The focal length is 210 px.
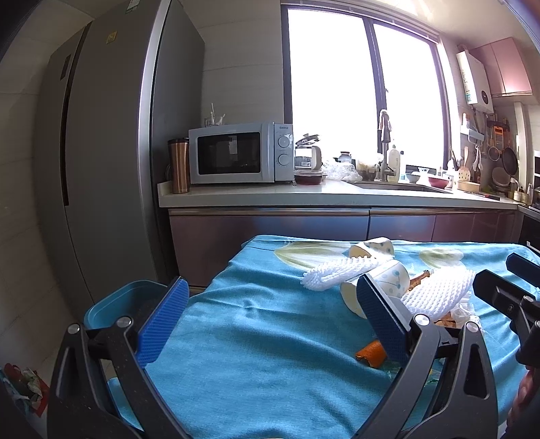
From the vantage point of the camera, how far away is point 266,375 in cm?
16.3

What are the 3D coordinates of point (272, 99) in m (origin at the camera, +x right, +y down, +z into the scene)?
(0.011, -0.709, 1.098)

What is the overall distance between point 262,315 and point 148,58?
0.82 meters

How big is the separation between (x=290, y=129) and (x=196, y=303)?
745 mm

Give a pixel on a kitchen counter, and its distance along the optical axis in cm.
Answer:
[337, 197], 66.8 cm

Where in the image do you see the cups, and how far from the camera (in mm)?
(388, 280), 218 mm

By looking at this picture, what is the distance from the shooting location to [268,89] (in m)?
1.08

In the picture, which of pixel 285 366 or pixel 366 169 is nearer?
pixel 285 366

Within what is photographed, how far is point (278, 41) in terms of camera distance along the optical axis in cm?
97.9

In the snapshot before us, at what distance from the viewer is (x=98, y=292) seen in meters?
0.70

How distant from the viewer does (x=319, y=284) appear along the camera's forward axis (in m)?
0.26

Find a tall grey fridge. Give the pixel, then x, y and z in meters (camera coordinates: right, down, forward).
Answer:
[110, 151], at (-0.554, -0.233, 0.539)

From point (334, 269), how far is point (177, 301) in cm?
22.3

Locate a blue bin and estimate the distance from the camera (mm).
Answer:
[116,304], 332 mm

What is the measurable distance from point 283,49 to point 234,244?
4.063ft

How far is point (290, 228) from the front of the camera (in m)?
0.70

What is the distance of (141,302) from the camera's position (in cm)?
38.9

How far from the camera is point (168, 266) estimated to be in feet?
2.44

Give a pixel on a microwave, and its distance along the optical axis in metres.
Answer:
(239, 153), 0.816 metres

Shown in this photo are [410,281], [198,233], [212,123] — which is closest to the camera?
[410,281]

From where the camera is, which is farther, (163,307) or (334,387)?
(334,387)

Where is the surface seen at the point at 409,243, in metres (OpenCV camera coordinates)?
(0.334, 0.058, 0.419)
